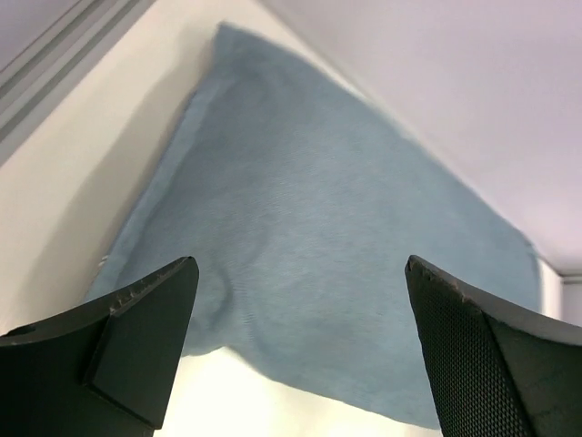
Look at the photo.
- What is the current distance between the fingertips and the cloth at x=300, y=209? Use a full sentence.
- Distance from the claw tips to the cloth at x=300, y=209 is estimated at 202 mm.
